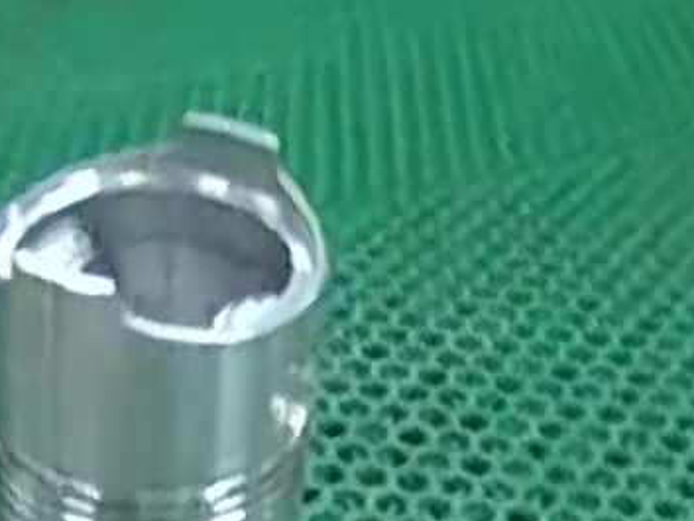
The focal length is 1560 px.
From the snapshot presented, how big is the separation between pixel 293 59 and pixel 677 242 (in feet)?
0.614

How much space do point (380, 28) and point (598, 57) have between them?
0.097 m

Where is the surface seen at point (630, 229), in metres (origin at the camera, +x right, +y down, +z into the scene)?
(0.103, -0.011, 0.580)

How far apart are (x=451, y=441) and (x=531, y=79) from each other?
0.248 m

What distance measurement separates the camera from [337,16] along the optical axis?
0.699 metres

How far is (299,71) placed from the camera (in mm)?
662

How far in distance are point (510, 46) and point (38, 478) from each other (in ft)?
1.221

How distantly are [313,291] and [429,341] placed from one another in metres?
0.136

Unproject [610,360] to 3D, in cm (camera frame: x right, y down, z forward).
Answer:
(8.3, 3.2, 50.6)

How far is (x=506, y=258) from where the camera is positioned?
1.811 feet

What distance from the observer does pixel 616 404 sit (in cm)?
48.6

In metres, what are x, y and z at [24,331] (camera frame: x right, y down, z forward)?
(-0.077, 0.017, 0.367)

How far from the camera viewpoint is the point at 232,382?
1.197 ft

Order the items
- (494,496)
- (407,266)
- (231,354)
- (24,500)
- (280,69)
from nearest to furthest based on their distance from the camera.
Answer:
1. (231,354)
2. (24,500)
3. (494,496)
4. (407,266)
5. (280,69)

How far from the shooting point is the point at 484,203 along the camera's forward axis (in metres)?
0.577

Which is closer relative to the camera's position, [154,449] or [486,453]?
[154,449]

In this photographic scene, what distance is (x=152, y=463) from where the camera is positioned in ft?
1.257

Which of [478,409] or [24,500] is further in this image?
[478,409]

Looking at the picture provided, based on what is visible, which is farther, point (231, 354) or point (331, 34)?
point (331, 34)

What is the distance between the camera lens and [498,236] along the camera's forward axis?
0.563 metres

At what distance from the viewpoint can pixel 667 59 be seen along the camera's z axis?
0.701m

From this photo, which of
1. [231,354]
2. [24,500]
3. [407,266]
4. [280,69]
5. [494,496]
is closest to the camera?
[231,354]

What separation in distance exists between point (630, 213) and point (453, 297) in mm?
98
